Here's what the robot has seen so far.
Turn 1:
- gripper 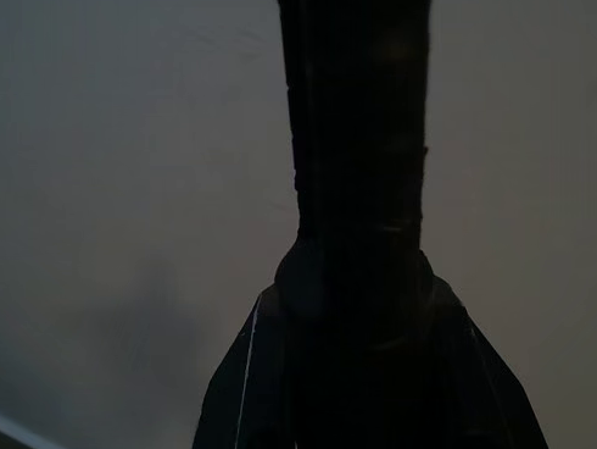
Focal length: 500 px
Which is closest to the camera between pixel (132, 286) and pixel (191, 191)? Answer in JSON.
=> {"result": "pixel (191, 191)"}
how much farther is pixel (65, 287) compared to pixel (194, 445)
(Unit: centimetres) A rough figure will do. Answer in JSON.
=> {"result_cm": 40}
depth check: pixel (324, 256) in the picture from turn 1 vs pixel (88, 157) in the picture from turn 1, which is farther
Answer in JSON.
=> {"result": "pixel (88, 157) in the picture from turn 1"}
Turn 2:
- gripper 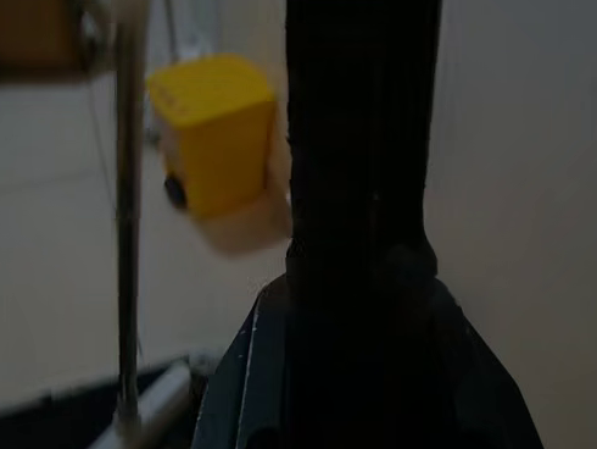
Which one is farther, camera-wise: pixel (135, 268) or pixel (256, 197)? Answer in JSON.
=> {"result": "pixel (256, 197)"}
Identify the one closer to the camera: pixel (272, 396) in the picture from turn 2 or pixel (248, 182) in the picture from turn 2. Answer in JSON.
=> {"result": "pixel (272, 396) in the picture from turn 2"}
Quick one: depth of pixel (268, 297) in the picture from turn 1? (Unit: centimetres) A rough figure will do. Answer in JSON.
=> {"result_cm": 9}
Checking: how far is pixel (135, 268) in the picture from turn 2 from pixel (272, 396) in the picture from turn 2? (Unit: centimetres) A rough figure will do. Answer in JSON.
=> {"result_cm": 36}
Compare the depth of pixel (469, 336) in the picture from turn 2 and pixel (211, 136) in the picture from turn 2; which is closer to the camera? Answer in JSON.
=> {"result": "pixel (469, 336) in the picture from turn 2"}
